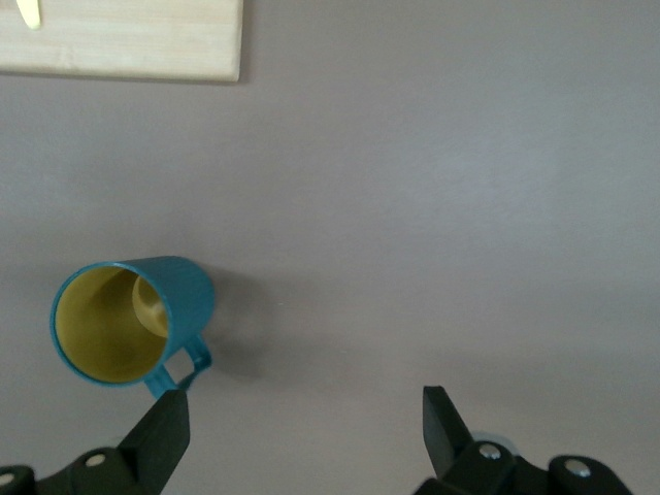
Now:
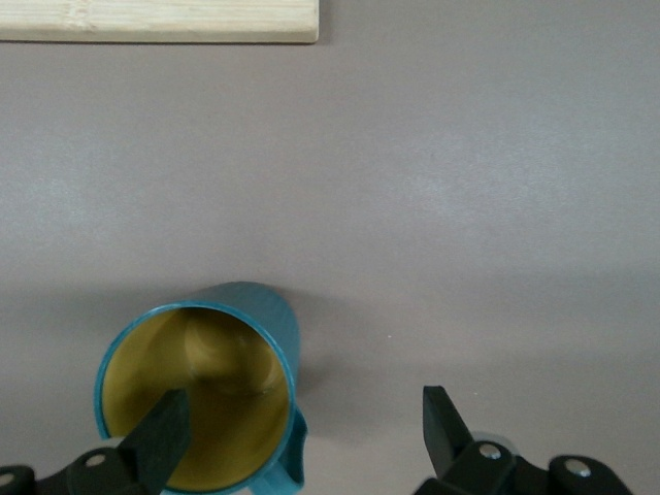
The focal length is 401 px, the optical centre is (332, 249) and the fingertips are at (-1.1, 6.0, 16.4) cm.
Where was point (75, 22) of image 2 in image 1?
[64, 63]
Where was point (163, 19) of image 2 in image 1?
[124, 63]
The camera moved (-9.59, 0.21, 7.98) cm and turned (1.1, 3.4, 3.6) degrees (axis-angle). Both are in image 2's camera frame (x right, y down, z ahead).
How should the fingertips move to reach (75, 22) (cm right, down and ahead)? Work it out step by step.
In image 1: (64, 63)
Lens distortion: small
Without the rotation = (64, 63) rotated by (-1.1, -3.4, -3.6) degrees = (19, 83)
Parallax in y = 83 − 22 = 61 px
Pixels from centre = 83 − 249 = -166 px
Depth = (focal length × move down − pixels from centre × move ahead) ÷ parallax = (401 × 0.21 − (-166) × 7.98) ÷ 61 = (84.21 − (-1324.68)) ÷ 61 = 1408.89 ÷ 61 = 23.1 cm
Right of the camera ≈ -15.0 cm
Down from the camera ≈ -13.3 cm
Offset = (right, down, depth) − fingertips = (-15.0, -13.3, 23.1) − (-1.1, 6.0, 16.4) = (-13.9, -19.3, 6.7) cm
Between the fingers? no
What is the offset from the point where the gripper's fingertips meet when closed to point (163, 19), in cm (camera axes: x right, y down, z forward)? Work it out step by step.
In image 1: (124, 63)
Lens distortion: small
Without the rotation = (124, 63) rotated by (-1.1, -3.4, -3.6) degrees = (83, 81)
Parallax in x = 83 − 163 = -80 px
Pixels from centre = 83 − 332 = -249 px
Depth = (focal length × move right − pixels from centre × move ahead) ÷ parallax = (401 × (-9.59) − (-249) × 7.98) ÷ (-80) = (-3845.59 − (-1987.02)) ÷ (-80) = -1858.57 ÷ (-80) = 23.2 cm
Right of the camera ≈ -9.9 cm
Down from the camera ≈ -13.5 cm
Offset = (right, down, depth) − fingertips = (-9.9, -13.5, 23.2) − (-1.1, 6.0, 16.4) = (-8.8, -19.5, 6.8) cm
Between the fingers? no
